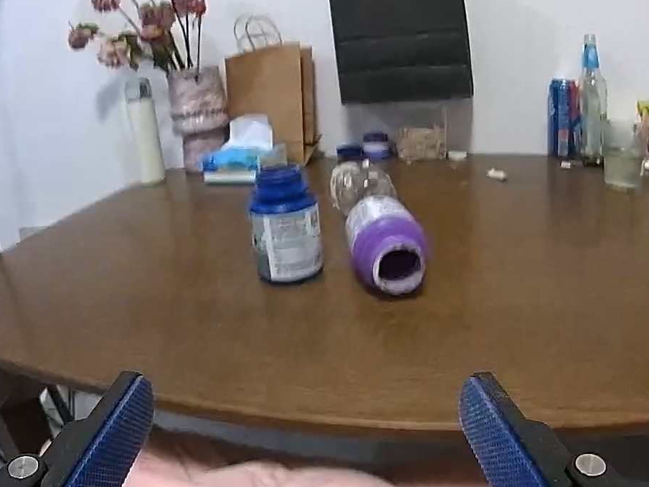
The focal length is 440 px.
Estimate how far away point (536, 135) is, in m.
0.832
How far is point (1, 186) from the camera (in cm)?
134.1
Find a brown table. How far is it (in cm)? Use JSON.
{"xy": [529, 283], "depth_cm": 34.8}
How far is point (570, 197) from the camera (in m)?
0.555
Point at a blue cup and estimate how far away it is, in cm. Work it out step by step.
Pixel: (287, 227)
Edge pixels: (278, 165), (291, 282)
Size in the image = √((291 − 278)² + (282 − 165)²) = 118 px
Actual size ≈ 10.4 cm
Distance = focal length × actual size ÷ size in the image = 440 × 10.4 ÷ 118 = 38.8 cm
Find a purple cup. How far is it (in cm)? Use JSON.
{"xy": [384, 248], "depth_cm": 34.1}
